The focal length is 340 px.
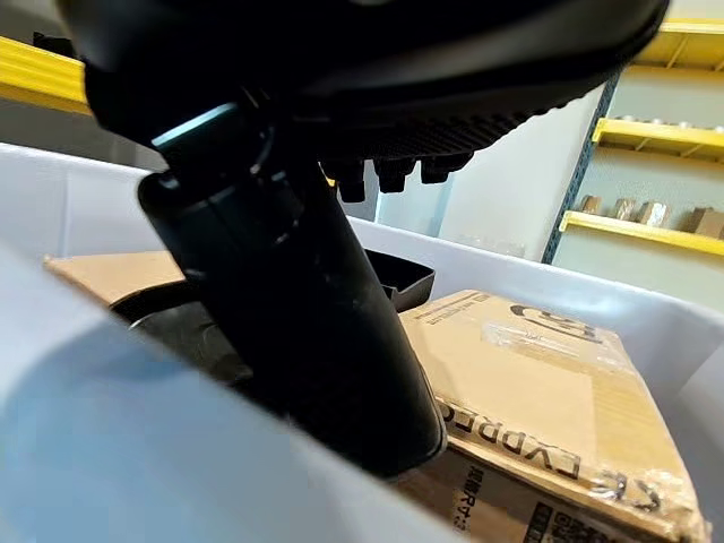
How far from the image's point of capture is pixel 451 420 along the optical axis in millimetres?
104

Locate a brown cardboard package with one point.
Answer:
(532, 385)

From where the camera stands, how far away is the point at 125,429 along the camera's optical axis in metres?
0.07

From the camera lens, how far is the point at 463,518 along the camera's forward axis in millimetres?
98

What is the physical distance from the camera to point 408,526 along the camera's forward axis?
2.64 inches

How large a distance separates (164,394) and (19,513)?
0.03 m

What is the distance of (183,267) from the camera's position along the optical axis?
0.198 ft

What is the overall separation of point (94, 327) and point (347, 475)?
0.08 meters

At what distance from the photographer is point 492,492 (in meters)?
0.09

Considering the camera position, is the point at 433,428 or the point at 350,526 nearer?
the point at 350,526

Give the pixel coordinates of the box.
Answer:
(102, 453)

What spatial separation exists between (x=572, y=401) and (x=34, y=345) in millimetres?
175

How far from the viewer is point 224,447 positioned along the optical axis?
0.219 ft

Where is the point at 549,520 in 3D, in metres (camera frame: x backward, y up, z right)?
(-0.088, -0.062, 0.049)

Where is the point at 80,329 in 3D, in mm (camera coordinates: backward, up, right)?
(-98, -13, -81)

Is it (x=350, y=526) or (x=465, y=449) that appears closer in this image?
(x=350, y=526)

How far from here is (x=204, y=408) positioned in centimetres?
7.3

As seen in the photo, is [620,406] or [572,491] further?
[620,406]

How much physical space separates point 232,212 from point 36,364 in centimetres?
7.6
